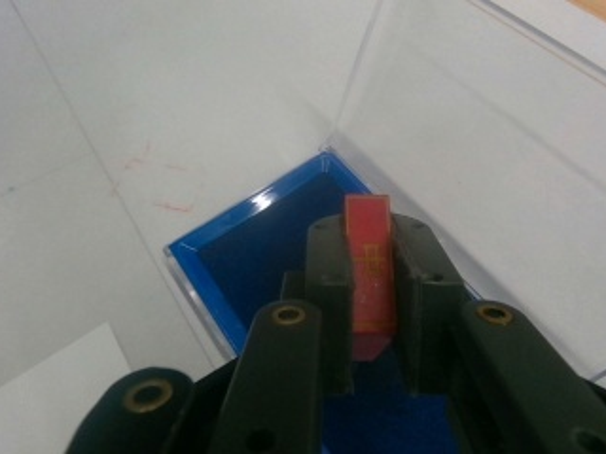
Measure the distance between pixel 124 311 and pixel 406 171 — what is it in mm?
142

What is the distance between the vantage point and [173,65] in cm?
25.0

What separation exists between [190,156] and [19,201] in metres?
0.08

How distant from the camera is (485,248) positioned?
0.18m

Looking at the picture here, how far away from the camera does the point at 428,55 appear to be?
0.787 ft

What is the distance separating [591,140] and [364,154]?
11.8cm

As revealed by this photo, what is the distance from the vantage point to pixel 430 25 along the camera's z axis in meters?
0.25

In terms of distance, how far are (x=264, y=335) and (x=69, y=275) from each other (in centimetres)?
15.3

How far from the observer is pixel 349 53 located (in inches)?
9.66

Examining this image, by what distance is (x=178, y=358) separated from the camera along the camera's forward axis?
164 mm

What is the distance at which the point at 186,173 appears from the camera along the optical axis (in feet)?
0.69

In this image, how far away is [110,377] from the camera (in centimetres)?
16.2

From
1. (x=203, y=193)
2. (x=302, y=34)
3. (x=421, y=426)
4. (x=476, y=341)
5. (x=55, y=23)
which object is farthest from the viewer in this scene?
(x=55, y=23)

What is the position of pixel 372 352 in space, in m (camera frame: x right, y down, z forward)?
(0.017, 0.031, 0.100)

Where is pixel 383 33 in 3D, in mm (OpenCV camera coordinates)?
(50, -121, 253)

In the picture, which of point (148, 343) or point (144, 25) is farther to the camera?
point (144, 25)

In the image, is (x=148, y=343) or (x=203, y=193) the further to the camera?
(x=203, y=193)
